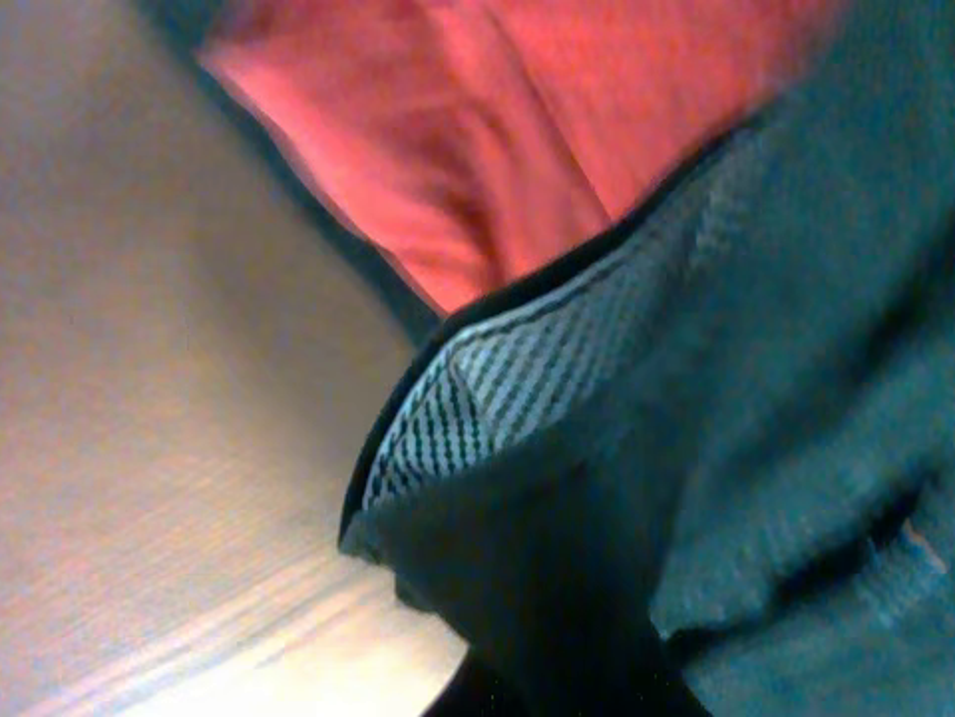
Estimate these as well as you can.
If we moved the dark teal garment at (870, 359) instead of the camera, which way sideways would it need to go to be horizontally centred in the photo? Format: JSON Answer: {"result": "left"}
Is the end effector positioned to the right of the red garment at (514, 120)? Format: JSON Answer: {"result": true}
To get to the red garment at (514, 120), what vertical direction in the photo does the dark teal garment at (870, 359) need to move in? Format: JSON Answer: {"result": "up"}
